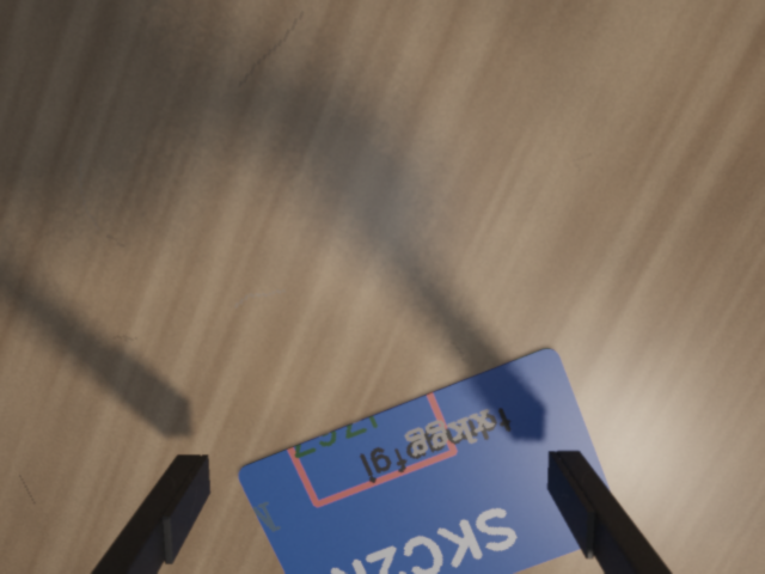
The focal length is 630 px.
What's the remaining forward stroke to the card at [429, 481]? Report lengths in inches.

The forward distance from the fingertips along the gripper's pointing direction to the card at [429, 481] is 0.5 in.

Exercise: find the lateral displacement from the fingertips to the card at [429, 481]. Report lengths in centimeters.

To line the gripper up with the card at [429, 481], it needs to move 1.3 cm to the right.

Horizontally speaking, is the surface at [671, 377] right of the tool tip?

Yes

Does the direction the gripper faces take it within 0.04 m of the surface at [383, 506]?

Yes

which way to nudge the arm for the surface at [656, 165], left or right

The side of the gripper that the surface at [656, 165] is on is the right.

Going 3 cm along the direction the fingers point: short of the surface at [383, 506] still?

No

